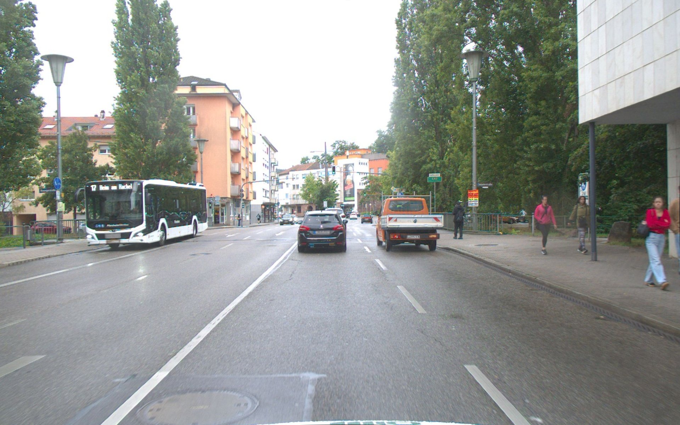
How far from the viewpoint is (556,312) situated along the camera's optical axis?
28.1 ft

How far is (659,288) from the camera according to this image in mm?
10057

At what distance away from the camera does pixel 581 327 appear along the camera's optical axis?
7.45 m

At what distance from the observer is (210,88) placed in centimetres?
7369

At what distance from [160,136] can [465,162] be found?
129 feet

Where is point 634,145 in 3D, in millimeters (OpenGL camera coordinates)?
(8427, 1765, -16701)

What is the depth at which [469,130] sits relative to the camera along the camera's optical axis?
35.4m

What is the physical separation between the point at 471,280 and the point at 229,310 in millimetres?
5533

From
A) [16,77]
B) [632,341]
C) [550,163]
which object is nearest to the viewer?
[632,341]

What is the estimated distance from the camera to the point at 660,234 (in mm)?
10492

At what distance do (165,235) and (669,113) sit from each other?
21.2 metres

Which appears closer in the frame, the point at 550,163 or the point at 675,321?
the point at 675,321

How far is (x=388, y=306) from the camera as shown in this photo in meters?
9.11

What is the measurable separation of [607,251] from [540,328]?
1038 cm

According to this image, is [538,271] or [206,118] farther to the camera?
[206,118]

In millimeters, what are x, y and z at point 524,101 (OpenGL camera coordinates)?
(9180, 5263, -29308)

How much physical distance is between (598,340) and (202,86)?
237 feet

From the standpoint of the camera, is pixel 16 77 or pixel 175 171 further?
pixel 175 171

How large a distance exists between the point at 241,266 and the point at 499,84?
1916cm

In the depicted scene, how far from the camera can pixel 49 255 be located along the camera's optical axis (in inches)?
875

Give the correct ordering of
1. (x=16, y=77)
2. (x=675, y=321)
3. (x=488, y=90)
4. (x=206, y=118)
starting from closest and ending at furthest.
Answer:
1. (x=675, y=321)
2. (x=16, y=77)
3. (x=488, y=90)
4. (x=206, y=118)

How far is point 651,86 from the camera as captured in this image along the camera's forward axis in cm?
1205

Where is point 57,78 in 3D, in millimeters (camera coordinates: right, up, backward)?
(-15140, 6509, -30007)
